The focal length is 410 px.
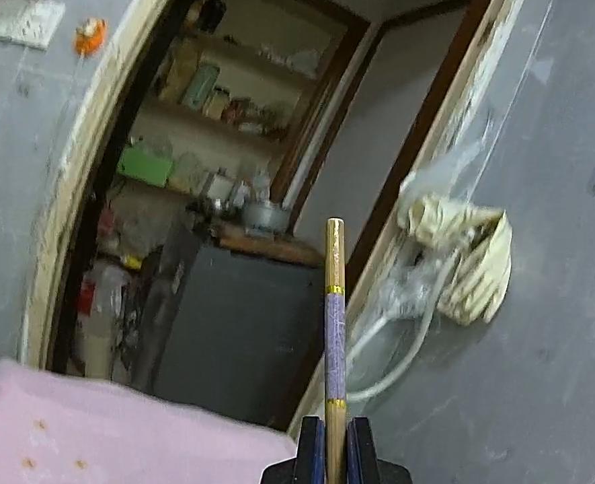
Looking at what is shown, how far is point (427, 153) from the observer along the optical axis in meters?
0.933

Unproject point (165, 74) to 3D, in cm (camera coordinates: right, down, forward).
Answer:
(-63.7, -82.6, 181.7)

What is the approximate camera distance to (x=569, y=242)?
2.156 ft

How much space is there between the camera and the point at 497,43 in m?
0.873

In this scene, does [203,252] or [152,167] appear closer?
[203,252]

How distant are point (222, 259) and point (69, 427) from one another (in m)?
0.787

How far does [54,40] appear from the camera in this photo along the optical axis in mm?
602

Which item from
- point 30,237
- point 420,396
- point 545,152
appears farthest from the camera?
point 420,396

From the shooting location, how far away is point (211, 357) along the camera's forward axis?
4.093 ft

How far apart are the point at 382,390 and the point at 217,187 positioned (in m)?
1.331

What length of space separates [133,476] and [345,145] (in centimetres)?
160.4

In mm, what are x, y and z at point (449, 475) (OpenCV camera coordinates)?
(306, 463, 698)

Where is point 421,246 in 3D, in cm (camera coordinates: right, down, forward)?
(27.2, 0.4, 89.0)

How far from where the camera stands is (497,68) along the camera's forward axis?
88.9 cm

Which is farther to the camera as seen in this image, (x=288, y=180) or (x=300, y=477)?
(x=288, y=180)

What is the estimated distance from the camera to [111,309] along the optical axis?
63.30 inches

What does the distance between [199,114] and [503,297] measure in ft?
5.417

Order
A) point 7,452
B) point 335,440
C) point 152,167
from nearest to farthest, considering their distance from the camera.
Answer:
point 335,440 < point 7,452 < point 152,167

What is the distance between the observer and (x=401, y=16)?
173.5 cm

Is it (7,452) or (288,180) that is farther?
(288,180)

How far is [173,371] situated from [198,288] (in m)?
0.282

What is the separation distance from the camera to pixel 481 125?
0.909 metres

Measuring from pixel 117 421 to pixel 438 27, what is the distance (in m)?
1.638
